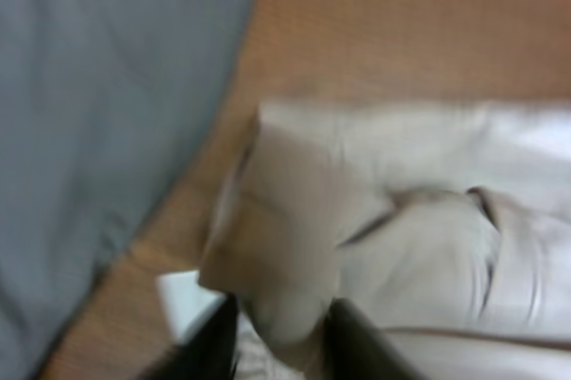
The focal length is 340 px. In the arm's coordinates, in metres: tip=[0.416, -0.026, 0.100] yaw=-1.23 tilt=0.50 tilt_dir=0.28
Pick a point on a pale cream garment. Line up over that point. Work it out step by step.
Pale cream garment: at (352, 221)
Spot straight below the gripper: (279, 256)
Offset right in the picture ≈ 0.039 m
Offset up in the picture ≈ 0.021 m
Picture right, in the arm's axes = (cos(yaw), sin(yaw)) = (cos(-1.23), sin(-1.23)) = (0.334, -0.942)
Picture up, in the arm's axes = (-sin(yaw), cos(yaw)) = (0.942, 0.334)
Move = offset right * picture right + offset up * picture up = 0.039 * (0.334, -0.942) + 0.021 * (0.942, 0.334) = (0.033, -0.030) m
Target = tip + move = (0.416, -0.026) + (0.033, -0.030) = (0.449, -0.056) m
Distance to move = sqrt(0.033^2 + (-0.030)^2) = 0.045 m
Lined up already (within 0.02 m)? 0.045 >= 0.02, so no
